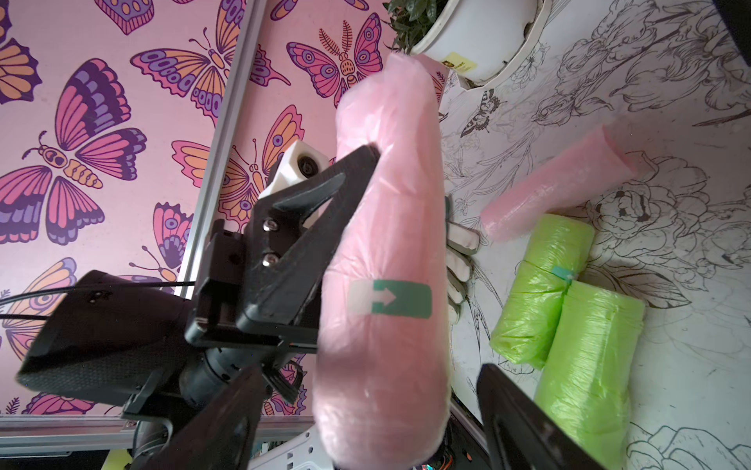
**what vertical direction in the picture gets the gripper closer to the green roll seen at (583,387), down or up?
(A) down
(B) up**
A

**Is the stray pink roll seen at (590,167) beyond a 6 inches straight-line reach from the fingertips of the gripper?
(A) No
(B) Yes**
B

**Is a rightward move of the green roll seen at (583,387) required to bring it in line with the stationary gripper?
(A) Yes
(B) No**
B

